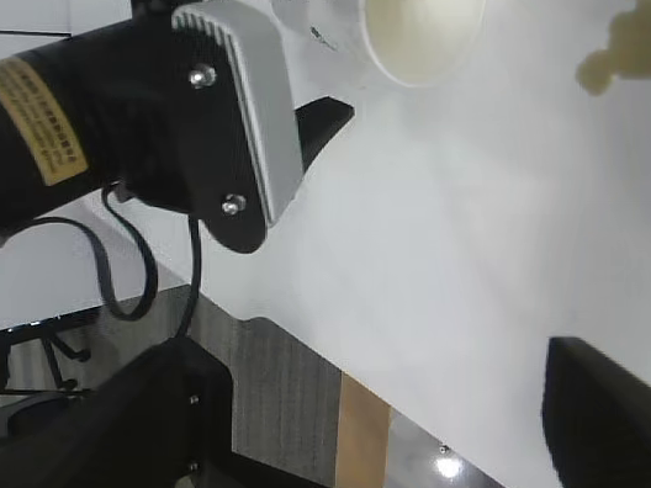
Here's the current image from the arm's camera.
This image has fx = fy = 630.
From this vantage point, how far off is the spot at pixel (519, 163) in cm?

33.1 cm

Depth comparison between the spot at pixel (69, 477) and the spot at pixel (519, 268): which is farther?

the spot at pixel (519, 268)

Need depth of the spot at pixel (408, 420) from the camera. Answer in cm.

42.1 cm

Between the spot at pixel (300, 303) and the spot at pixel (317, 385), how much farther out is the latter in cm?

122.7 cm

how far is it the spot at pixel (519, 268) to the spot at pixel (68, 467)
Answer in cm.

29.3 cm

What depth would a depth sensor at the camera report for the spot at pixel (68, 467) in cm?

8.1 cm

